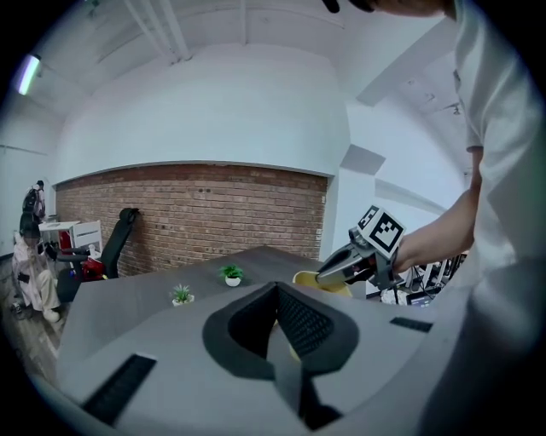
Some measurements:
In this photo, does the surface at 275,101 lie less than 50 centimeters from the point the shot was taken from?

no

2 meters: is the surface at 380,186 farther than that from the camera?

no

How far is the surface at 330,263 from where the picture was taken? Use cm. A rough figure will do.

Approximately 27 centimeters.

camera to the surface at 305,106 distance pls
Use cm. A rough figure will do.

The depth is 93 centimeters.

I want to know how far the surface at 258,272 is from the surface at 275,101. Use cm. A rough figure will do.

It's about 133 centimeters.

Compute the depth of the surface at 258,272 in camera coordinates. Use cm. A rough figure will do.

Around 62 centimeters.

